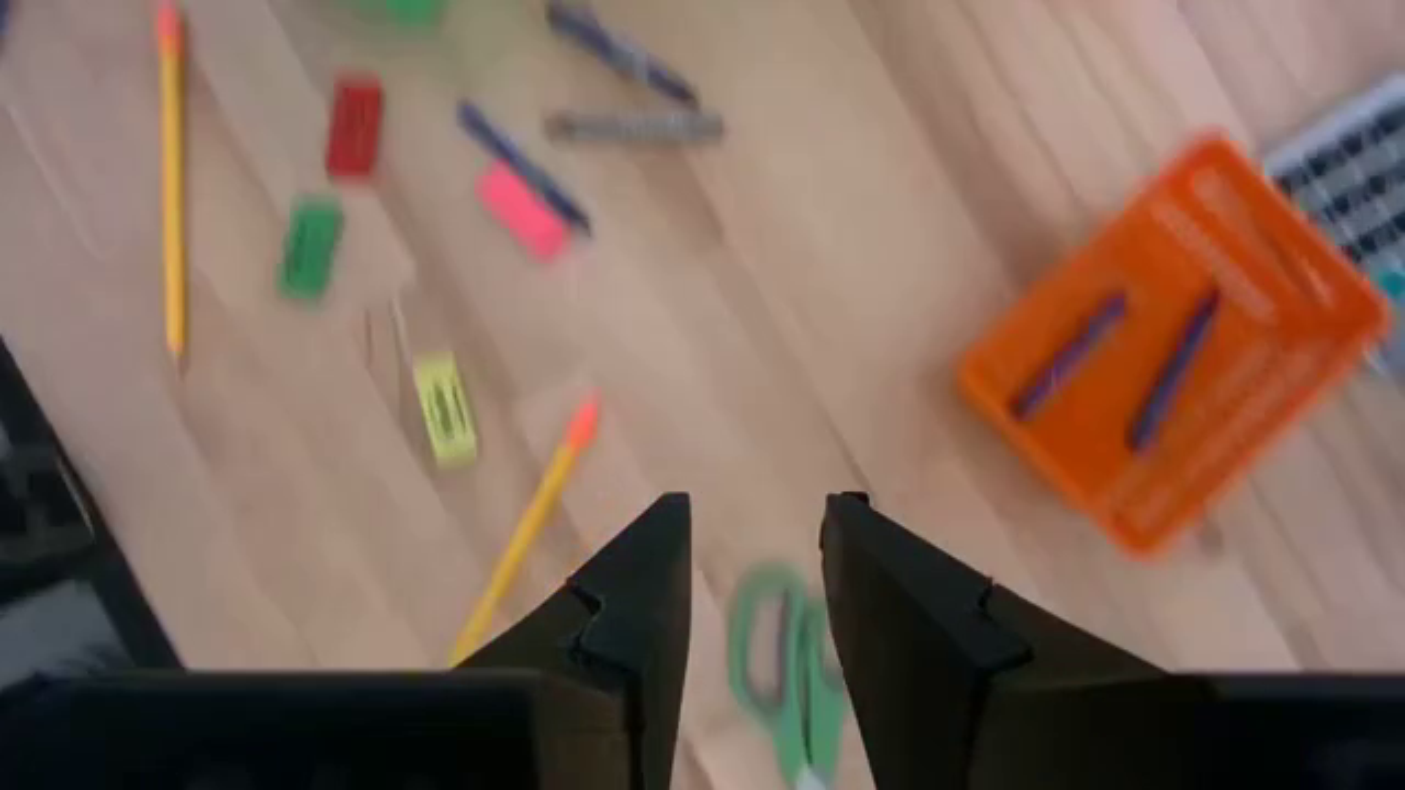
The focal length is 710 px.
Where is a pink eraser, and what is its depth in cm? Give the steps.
Location: (510, 198)
Edge pixels: (486, 175), (560, 249)
Size in the image = √((560 - 486)² + (249 - 175)²) = 105 px
Physical size ≈ 5.2 cm
Depth = focal length · physical size / size in the image = 710 · 5.2 / 105 = 35.2 cm
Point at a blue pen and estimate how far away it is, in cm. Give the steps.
Location: (486, 132)
Edge pixels: (459, 107), (588, 229)
Size in the image = √((588 - 459)² + (229 - 107)²) = 178 px
Physical size ≈ 8.9 cm
Depth = focal length · physical size / size in the image = 710 · 8.9 / 178 = 35.5 cm
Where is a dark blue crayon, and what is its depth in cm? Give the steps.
Location: (1153, 413)
Edge pixels: (1133, 449), (1218, 293)
Size in the image = √((1218 - 1133)² + (449 - 293)²) = 178 px
Physical size ≈ 8.7 cm
Depth = focal length · physical size / size in the image = 710 · 8.7 / 178 = 34.7 cm
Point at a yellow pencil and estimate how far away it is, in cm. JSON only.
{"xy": [587, 415], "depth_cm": 34.5}
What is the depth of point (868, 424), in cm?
34.8
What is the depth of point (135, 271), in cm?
35.1
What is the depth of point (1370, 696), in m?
0.035
